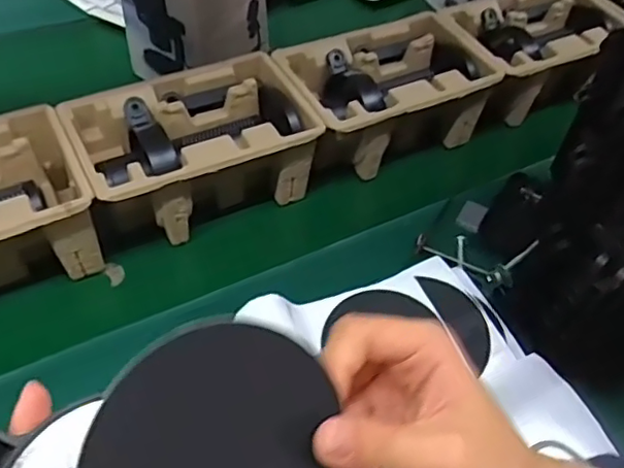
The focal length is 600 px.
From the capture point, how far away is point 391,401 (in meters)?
0.264

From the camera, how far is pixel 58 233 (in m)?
0.530

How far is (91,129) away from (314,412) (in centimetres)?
47.3

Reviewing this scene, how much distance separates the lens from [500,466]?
0.235 meters

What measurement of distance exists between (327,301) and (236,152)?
0.620 ft

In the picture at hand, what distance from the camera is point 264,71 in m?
0.650

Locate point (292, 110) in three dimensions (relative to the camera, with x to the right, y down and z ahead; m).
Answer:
(-0.020, -0.125, 0.610)

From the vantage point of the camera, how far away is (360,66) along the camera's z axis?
67.4 cm

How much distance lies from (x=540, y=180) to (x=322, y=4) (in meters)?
0.487

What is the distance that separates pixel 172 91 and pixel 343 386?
477 mm

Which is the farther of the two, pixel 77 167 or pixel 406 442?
pixel 77 167

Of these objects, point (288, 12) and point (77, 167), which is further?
point (288, 12)

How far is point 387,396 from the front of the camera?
0.865ft

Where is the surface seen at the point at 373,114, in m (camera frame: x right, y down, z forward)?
(0.063, -0.122, 0.613)

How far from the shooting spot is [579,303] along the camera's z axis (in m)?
0.457

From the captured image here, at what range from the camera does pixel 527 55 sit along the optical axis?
69.7 cm

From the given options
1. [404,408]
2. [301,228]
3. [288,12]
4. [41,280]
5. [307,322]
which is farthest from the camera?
[288,12]

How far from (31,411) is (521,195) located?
56.4 cm

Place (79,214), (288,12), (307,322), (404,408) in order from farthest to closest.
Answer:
1. (288,12)
2. (79,214)
3. (307,322)
4. (404,408)

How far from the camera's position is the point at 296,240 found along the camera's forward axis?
2.364ft

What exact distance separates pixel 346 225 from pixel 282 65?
20.4 cm

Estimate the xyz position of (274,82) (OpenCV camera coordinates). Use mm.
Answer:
(-39, -159, 636)

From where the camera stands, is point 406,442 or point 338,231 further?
point 338,231
